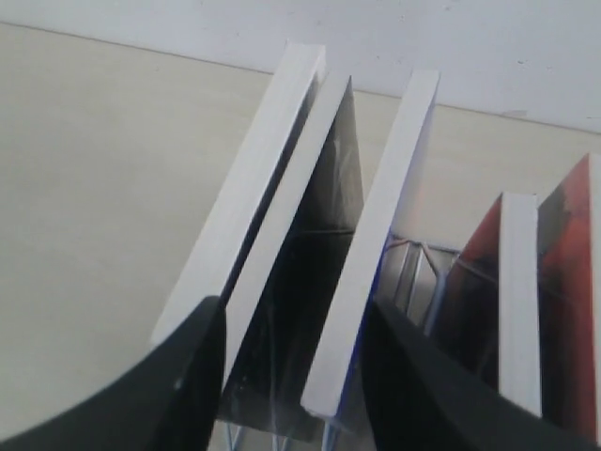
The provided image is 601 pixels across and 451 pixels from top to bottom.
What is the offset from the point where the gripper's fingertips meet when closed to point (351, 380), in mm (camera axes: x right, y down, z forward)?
(18, 26, 35)

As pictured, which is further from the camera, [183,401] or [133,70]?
[133,70]

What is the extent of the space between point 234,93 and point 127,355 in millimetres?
273

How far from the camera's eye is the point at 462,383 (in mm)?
79

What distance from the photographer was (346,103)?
201 mm

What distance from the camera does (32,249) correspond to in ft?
1.41

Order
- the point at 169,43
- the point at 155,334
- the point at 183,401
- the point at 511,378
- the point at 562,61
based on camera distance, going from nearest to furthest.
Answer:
1. the point at 183,401
2. the point at 511,378
3. the point at 155,334
4. the point at 562,61
5. the point at 169,43

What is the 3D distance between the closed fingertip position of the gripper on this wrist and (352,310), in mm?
36

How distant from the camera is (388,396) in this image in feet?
0.31

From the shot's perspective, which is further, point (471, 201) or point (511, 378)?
point (471, 201)

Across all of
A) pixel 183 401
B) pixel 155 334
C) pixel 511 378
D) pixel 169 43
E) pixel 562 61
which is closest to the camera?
pixel 183 401

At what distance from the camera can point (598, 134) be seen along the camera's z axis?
41.4 centimetres

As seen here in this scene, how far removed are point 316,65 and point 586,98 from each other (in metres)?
0.29

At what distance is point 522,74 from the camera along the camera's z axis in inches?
15.21

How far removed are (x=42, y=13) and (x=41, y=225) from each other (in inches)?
10.61

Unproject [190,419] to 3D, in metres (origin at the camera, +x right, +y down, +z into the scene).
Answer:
(-0.019, 0.037, 0.081)

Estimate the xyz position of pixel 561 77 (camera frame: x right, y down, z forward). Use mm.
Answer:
(211, -103, 376)

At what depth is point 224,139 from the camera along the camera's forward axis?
0.46m

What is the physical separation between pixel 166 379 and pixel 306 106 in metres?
0.14

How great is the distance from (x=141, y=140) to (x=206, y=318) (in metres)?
0.41

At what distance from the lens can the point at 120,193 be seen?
447 mm

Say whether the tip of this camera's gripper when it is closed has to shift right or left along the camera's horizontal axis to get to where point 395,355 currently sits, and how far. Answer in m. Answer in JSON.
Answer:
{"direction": "right", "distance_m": 0.019}

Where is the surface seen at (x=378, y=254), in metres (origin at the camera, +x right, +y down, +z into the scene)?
(0.028, 0.017, 0.160)

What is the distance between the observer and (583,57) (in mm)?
353

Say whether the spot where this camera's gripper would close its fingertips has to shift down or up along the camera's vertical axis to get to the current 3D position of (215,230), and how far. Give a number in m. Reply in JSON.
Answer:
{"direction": "up", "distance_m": 0.023}

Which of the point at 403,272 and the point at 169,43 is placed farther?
the point at 169,43
